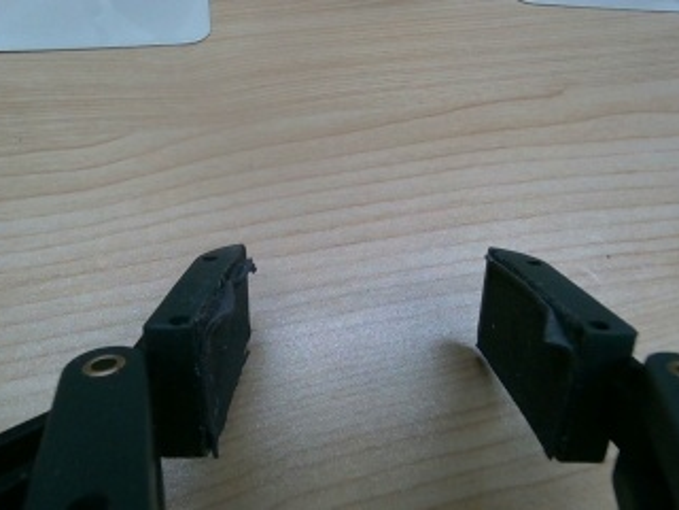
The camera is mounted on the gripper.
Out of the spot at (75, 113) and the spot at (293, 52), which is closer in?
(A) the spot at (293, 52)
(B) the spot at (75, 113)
B
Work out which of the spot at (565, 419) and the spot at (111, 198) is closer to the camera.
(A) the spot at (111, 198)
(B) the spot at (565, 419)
B
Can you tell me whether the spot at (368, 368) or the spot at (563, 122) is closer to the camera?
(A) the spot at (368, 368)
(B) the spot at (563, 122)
A
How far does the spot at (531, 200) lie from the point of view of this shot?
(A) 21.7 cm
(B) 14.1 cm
B
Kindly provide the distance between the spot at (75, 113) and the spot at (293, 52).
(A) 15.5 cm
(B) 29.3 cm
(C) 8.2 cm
C
